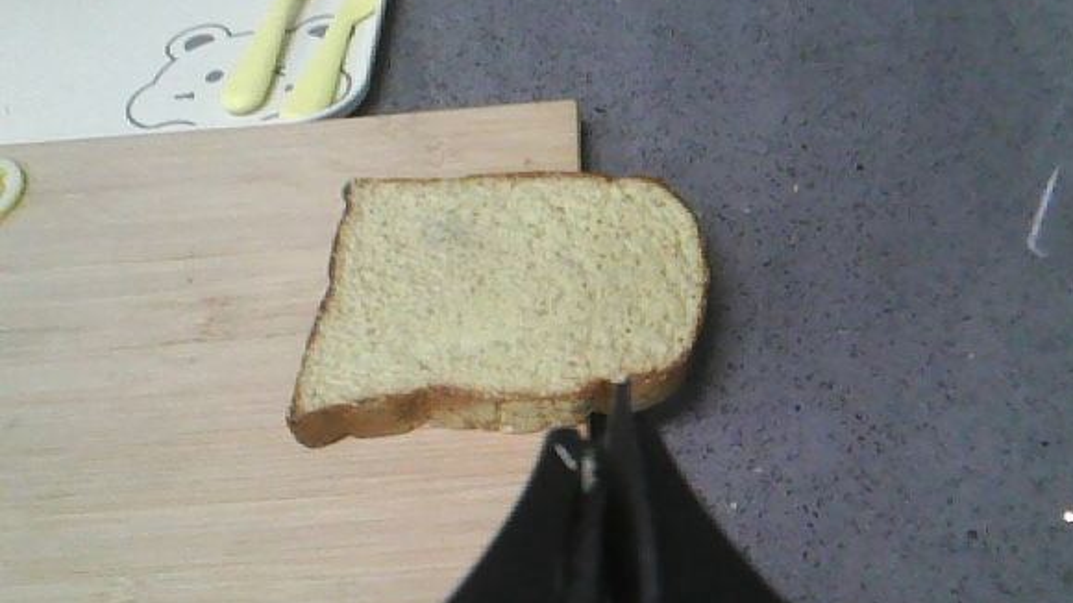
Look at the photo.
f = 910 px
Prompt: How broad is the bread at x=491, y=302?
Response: 5.4 inches

